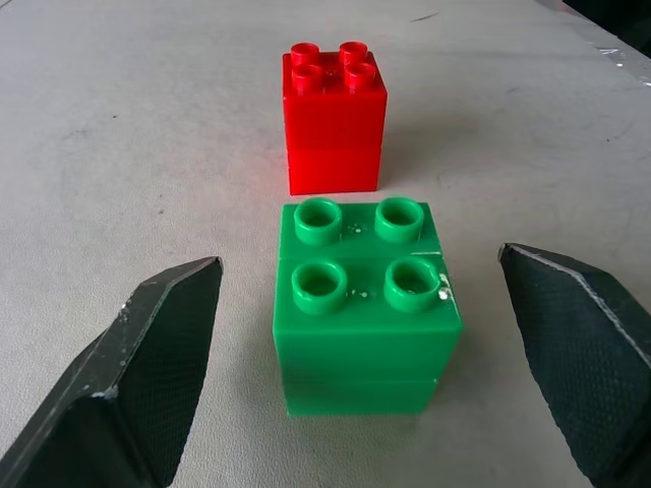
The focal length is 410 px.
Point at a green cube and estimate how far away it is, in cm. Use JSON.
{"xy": [367, 322], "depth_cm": 7.0}
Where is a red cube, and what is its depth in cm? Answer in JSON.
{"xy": [333, 90], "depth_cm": 11.5}
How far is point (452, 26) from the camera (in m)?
0.23
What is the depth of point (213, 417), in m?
0.09
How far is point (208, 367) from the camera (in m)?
0.10
